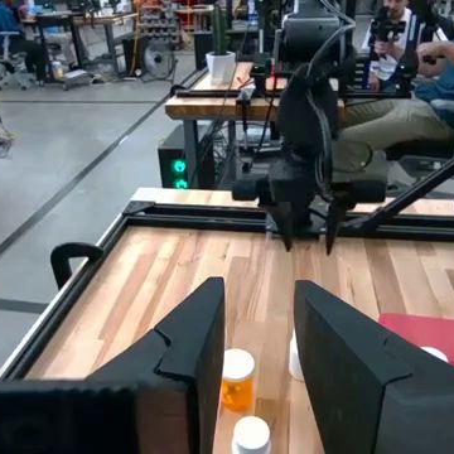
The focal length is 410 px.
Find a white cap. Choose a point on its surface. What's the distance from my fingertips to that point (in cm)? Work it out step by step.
Where the fingertips would meet: at (265, 302), depth ~ 11.0 cm
White cap: at (240, 363), depth ~ 48.8 cm
Ahead = object depth - fingertip depth = 48.8 - 11.0 = 37.8 cm
Right of the fingertips ~ 0.5 cm
Down from the fingertips ~ 14.0 cm
Total distance = sqrt(ahead**2 + right**2 + down**2) = sqrt(37.8**2 + 0.5**2 + 14.0**2) = 40.3 cm
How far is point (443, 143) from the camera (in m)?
2.076
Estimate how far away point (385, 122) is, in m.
2.052
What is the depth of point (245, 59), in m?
2.348
